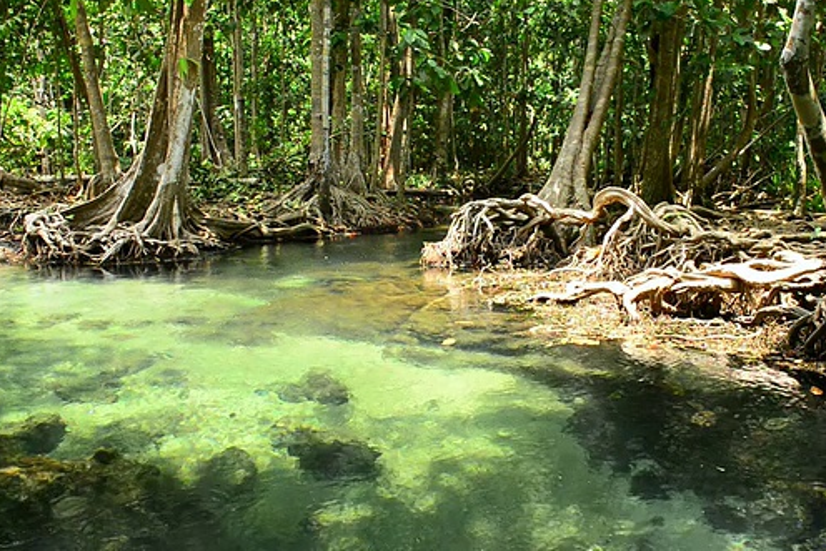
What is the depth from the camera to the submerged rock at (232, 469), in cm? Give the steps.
Edges: (198, 472), (257, 472)
Real size parallel to the image plane ≈ 27.9 cm
Size in pixels = 257 − 198 = 59 px
Focal length ≈ 810 px
Distance from the camera = focal length × real size ÷ size in pixels = 810 × 27.9 ÷ 59 = 383.0 cm
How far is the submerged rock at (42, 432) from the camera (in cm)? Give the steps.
Edges: (11, 434), (65, 434)
Real size parallel to the image plane ≈ 28.4 cm
Size in pixels = 65 − 11 = 54 px
Distance from the camera = focal length × real size ÷ size in pixels = 810 × 28.4 ÷ 54 = 426.0 cm
